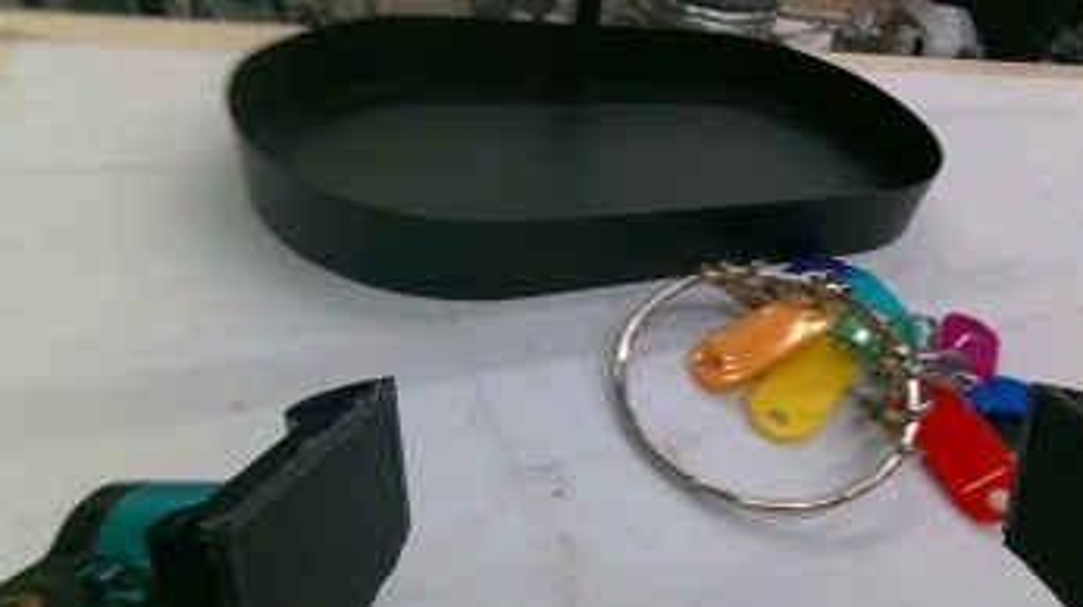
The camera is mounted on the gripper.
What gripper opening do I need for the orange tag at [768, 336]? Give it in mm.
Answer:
19 millimetres.
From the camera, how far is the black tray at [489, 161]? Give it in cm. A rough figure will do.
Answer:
28 centimetres.
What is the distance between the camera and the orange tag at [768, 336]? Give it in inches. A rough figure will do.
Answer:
9 inches.
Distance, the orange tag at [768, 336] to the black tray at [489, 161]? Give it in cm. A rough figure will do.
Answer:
14 centimetres.
